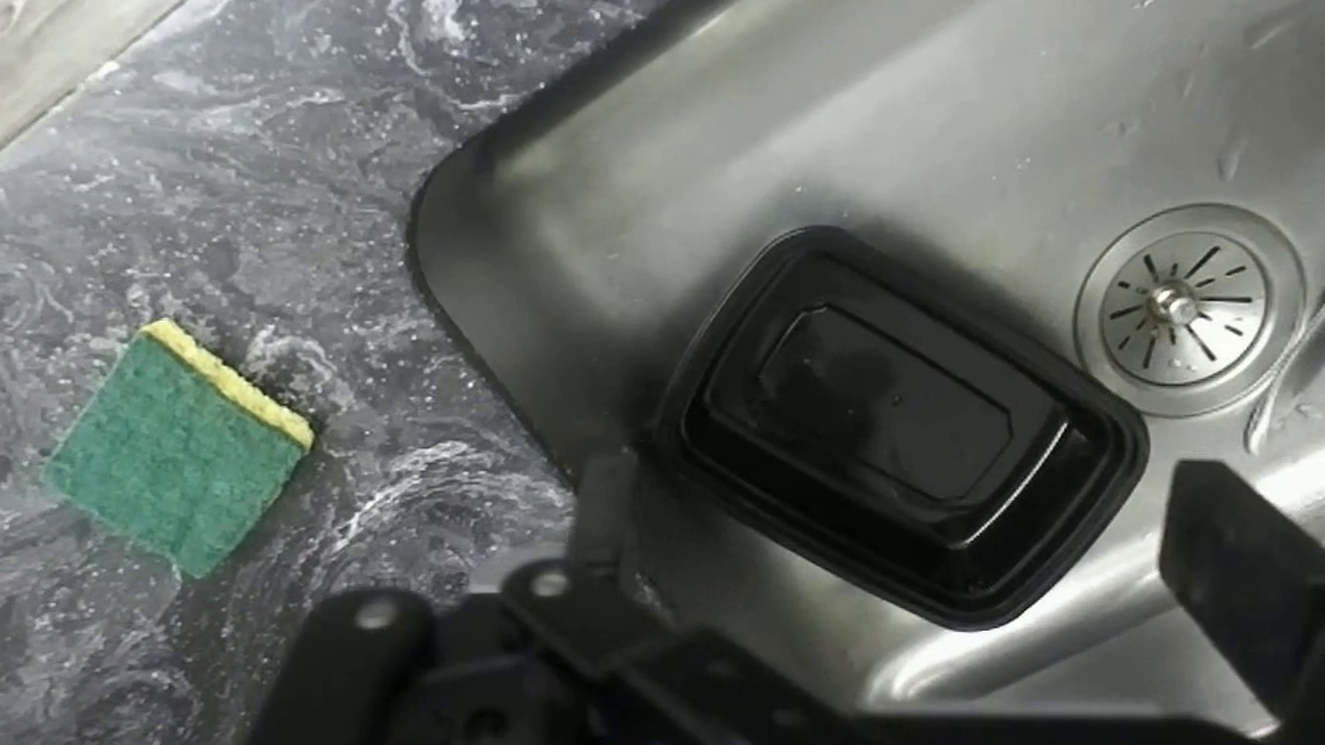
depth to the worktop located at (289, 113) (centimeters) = 32.6
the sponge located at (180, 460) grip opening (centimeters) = 7.2
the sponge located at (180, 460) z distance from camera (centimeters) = 35.8
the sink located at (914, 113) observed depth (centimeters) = 47.6
